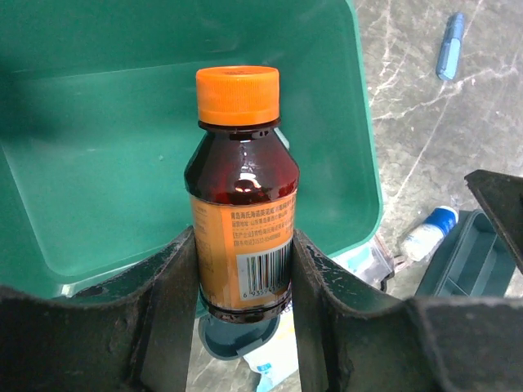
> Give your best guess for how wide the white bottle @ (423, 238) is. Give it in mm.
Best guess: 29 mm.
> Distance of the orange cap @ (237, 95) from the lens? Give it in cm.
The depth is 9.7 cm.
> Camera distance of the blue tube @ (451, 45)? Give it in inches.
About 15.6 in.
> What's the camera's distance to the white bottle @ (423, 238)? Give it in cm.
Looks like 38.7 cm.
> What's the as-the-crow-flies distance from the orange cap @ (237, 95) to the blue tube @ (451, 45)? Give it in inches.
It's about 16.5 in.
